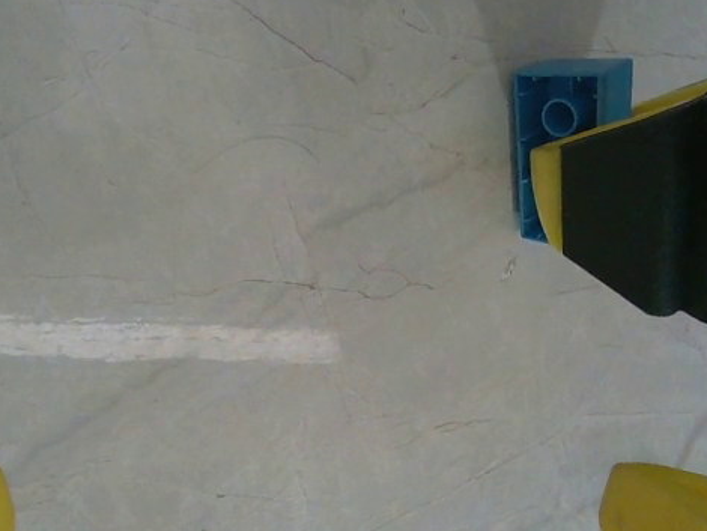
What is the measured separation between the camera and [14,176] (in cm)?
14.2

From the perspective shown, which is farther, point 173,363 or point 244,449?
point 244,449

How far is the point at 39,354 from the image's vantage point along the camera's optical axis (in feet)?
0.522

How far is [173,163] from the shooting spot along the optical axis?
6.37 inches

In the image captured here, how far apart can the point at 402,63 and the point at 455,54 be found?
21 millimetres

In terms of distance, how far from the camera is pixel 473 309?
0.242 m

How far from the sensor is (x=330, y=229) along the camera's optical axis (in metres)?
0.195

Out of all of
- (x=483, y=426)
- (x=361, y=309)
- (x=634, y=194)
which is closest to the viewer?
(x=634, y=194)

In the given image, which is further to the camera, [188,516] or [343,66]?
[188,516]

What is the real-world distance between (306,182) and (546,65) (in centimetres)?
9.7

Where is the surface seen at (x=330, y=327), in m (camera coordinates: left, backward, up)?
(0.008, -0.208, -0.022)

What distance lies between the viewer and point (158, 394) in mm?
182

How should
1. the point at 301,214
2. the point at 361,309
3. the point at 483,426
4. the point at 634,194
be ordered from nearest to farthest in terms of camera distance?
1. the point at 634,194
2. the point at 301,214
3. the point at 361,309
4. the point at 483,426

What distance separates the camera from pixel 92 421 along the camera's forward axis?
17.3 cm

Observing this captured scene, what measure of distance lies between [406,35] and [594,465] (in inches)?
10.07

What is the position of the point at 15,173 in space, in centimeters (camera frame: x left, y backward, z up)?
(8.5, -14.2, 2.3)

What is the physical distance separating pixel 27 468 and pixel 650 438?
1.065 ft

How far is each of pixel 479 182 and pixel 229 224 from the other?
0.096 metres

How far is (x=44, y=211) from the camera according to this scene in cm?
14.8

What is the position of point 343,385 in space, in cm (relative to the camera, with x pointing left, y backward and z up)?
(0.4, -22.0, -4.5)

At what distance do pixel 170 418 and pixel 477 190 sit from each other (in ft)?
0.443

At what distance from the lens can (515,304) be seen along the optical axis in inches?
9.98

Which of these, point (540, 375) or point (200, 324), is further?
point (540, 375)
